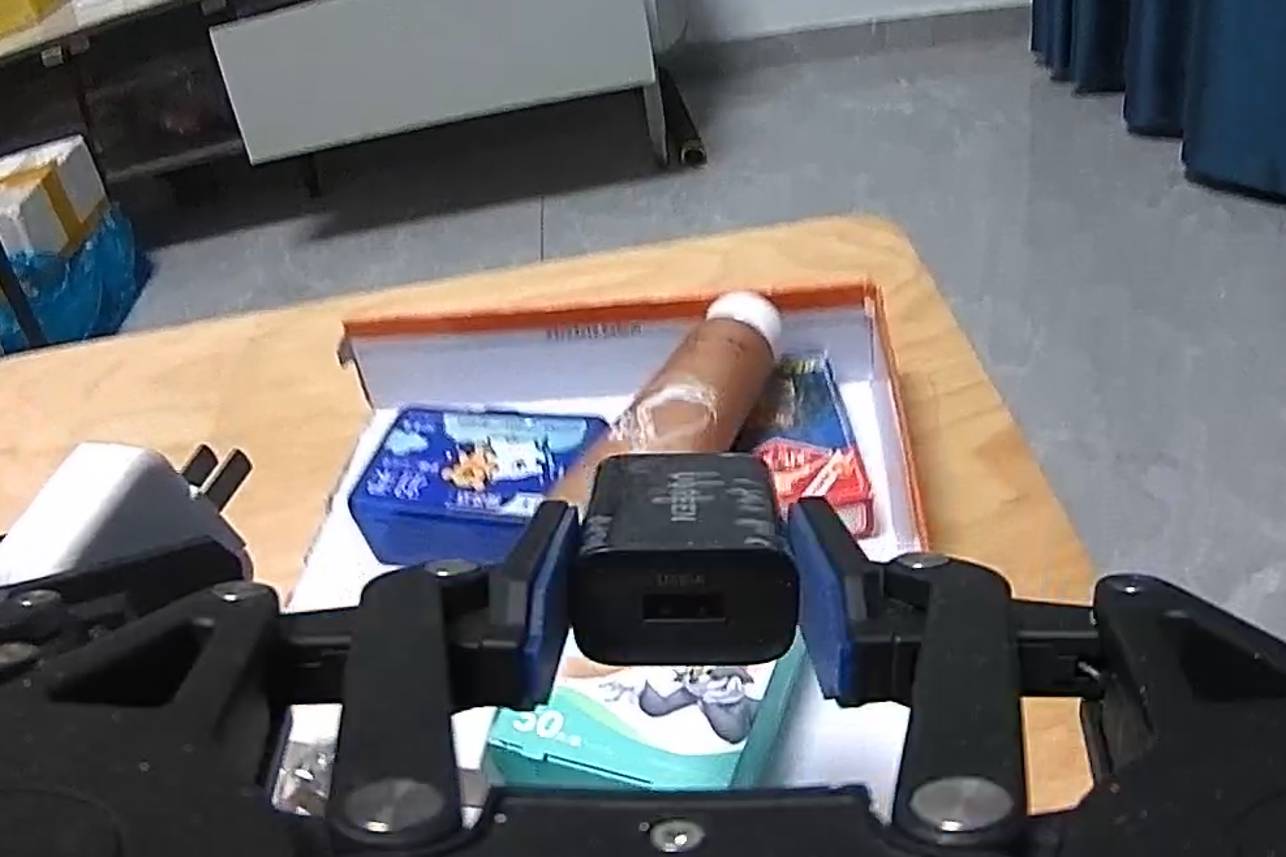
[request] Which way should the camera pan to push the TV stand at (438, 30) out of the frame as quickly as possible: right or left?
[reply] right
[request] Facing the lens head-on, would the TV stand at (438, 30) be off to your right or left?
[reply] right
